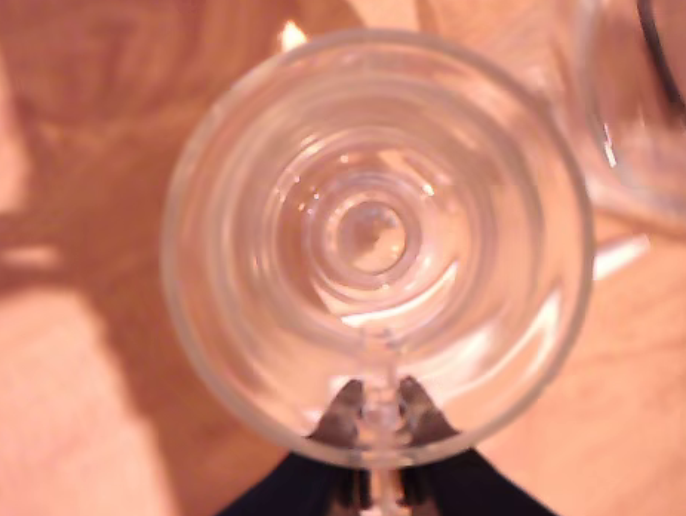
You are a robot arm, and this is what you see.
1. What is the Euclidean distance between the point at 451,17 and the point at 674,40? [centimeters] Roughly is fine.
~9 cm
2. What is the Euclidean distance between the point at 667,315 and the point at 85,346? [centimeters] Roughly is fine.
~21 cm
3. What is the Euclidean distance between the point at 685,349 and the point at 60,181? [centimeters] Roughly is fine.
~23 cm
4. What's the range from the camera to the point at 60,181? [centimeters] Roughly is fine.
~21 cm
